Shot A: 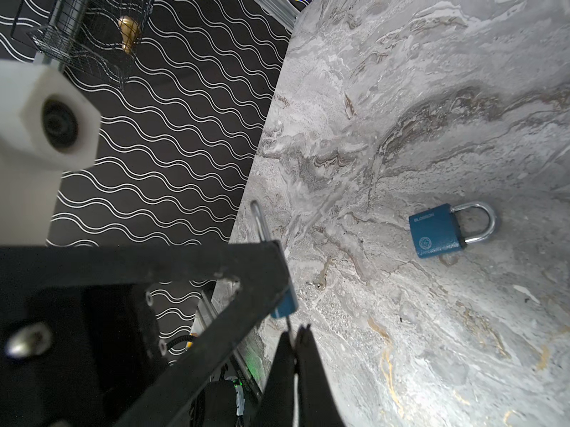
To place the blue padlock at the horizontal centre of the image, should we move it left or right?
left
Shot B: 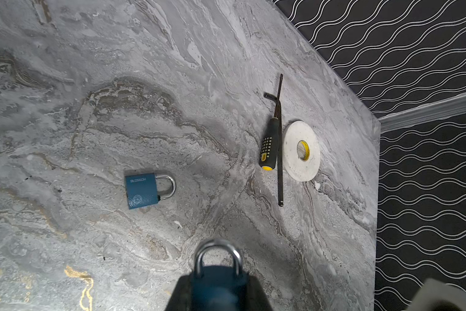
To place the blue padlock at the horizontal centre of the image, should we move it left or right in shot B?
right
